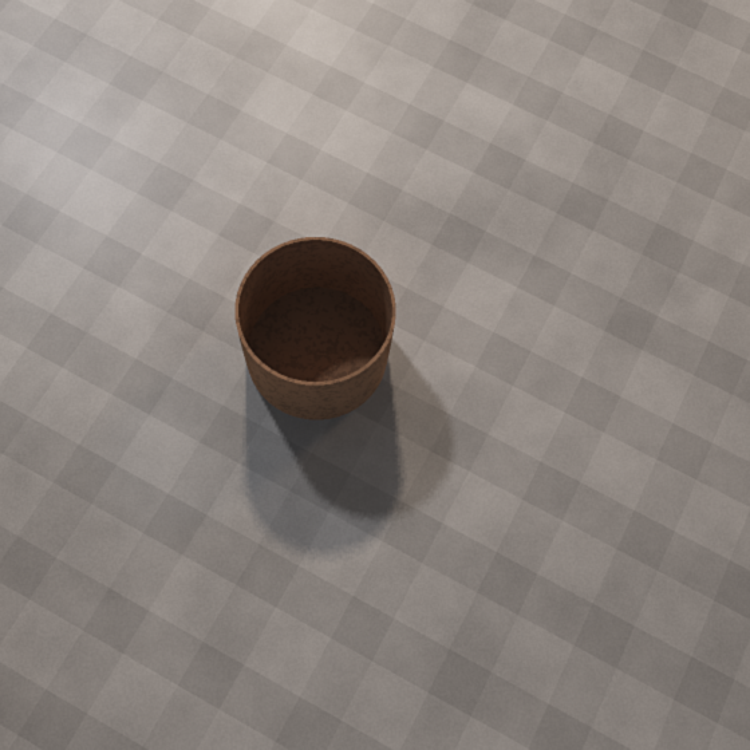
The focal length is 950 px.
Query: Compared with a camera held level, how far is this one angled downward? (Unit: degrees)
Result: 71 degrees
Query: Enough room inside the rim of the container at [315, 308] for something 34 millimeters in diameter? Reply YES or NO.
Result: YES
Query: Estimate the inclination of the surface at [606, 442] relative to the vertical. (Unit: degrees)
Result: 90 degrees
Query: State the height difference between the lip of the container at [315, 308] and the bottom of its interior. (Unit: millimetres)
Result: 43 millimeters
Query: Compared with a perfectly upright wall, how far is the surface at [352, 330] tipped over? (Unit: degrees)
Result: 90 degrees
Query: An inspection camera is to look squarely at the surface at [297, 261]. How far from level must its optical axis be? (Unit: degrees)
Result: 0 degrees
